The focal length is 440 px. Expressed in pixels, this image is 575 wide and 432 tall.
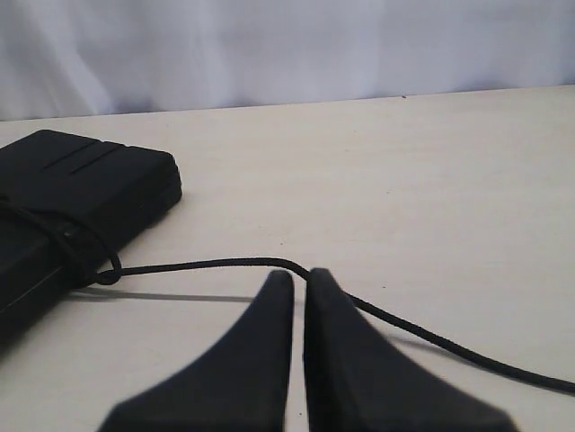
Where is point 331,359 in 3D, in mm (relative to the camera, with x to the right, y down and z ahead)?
(7, 26, 73)

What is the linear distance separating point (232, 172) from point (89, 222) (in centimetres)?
20.8

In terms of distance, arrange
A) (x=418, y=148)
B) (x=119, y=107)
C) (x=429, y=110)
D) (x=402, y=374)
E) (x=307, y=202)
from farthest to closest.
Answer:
(x=119, y=107) → (x=429, y=110) → (x=418, y=148) → (x=307, y=202) → (x=402, y=374)

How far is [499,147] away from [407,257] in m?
0.243

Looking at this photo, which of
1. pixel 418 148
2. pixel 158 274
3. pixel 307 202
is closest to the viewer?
pixel 158 274

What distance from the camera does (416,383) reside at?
65 millimetres

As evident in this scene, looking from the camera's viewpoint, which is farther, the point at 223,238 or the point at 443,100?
the point at 443,100

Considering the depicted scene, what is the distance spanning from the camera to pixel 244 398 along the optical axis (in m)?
0.058

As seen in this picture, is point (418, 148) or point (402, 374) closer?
point (402, 374)

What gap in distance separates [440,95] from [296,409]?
55.3 cm

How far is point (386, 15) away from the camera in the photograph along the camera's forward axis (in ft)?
2.099

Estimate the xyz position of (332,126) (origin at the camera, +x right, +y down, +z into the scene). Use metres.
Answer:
(0.067, -0.103, 0.635)

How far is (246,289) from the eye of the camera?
1.258 feet

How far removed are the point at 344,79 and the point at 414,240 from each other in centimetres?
35.9

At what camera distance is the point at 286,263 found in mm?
395

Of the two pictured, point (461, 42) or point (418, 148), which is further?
point (461, 42)

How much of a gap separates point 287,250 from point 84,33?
1.629 feet

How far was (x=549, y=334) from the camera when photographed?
0.323 m

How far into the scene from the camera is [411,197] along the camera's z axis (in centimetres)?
47.6

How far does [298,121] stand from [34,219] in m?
0.395

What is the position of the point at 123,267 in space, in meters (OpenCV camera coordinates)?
(-0.154, 0.065, 0.419)

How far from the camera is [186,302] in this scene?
0.376 metres

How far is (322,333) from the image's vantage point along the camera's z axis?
8.4 cm
